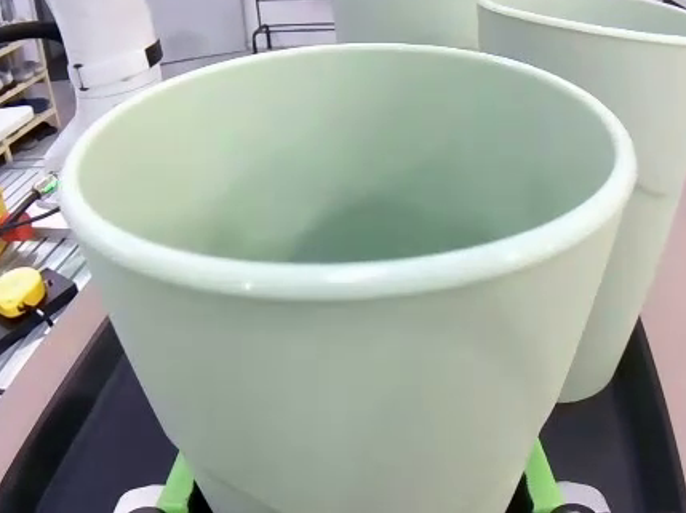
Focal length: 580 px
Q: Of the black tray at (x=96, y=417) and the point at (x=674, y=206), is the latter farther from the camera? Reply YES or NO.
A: NO
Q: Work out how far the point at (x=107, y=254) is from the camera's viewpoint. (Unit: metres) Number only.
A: 0.061
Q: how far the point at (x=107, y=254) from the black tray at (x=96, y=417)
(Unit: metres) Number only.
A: 0.213
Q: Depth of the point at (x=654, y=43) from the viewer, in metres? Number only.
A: 0.135
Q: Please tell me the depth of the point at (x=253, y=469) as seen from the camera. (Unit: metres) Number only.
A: 0.074
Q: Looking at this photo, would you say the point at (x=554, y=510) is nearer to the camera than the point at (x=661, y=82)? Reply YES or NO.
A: YES
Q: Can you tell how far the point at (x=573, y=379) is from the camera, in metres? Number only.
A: 0.223
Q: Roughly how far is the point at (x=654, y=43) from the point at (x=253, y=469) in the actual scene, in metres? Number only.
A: 0.144
